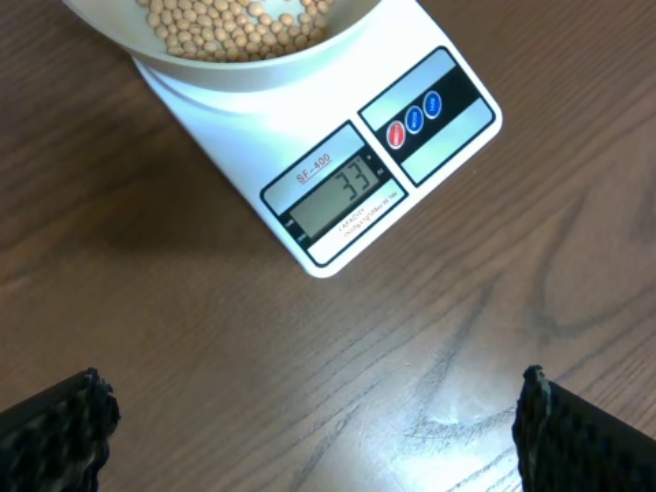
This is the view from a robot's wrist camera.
Along the camera's viewing axis, the display @ (345, 189) is 252mm out.
Lengthwise, the display @ (345, 189) comes in at around 51mm.
The span of the display @ (345, 189) from edge to edge is 19mm.
In this image, the depth of the scale @ (335, 148) is roughly 252mm.
